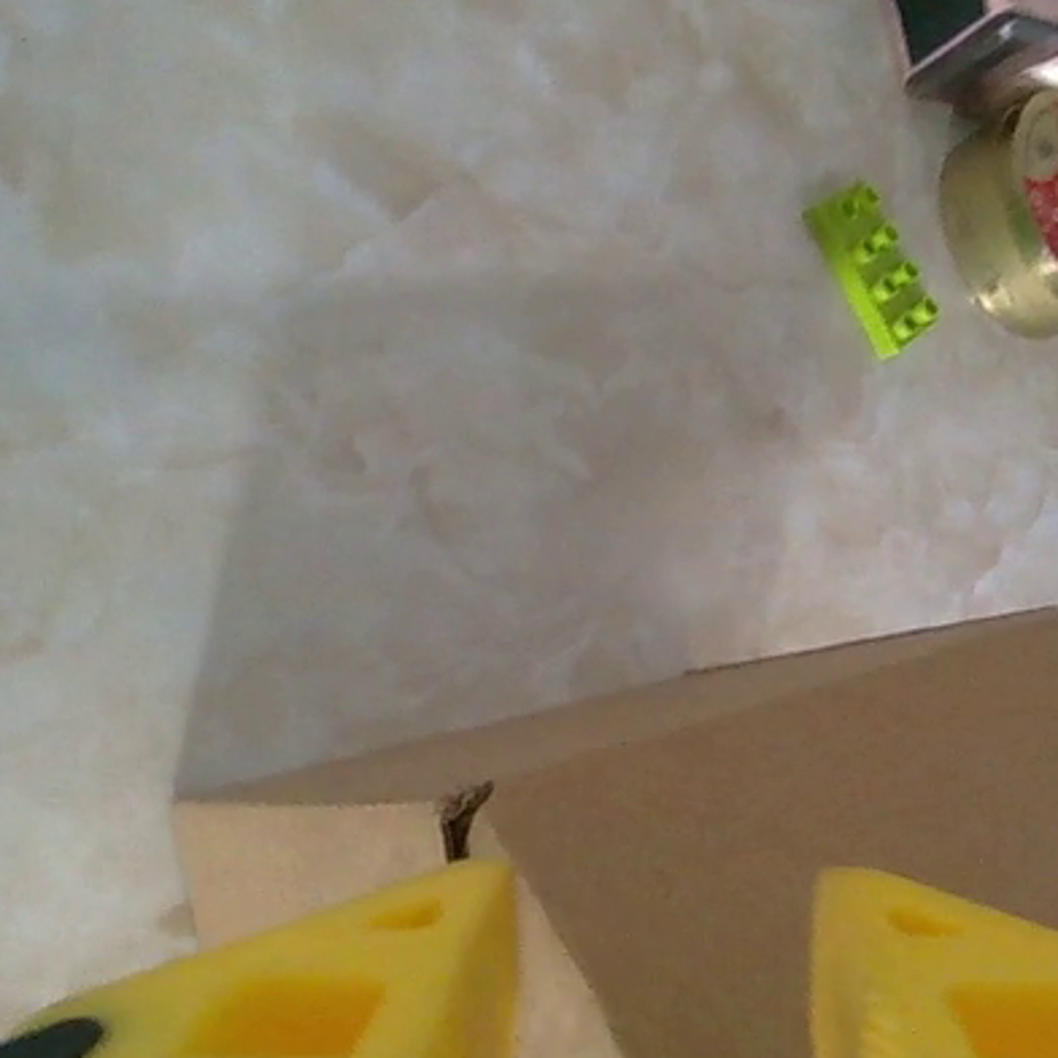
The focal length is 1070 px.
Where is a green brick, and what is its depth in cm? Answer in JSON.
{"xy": [870, 271], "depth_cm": 40.2}
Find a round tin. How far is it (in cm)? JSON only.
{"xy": [1053, 209], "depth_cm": 42.9}
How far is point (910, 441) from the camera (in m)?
0.409
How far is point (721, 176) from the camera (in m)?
0.379
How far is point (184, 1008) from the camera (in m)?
0.066
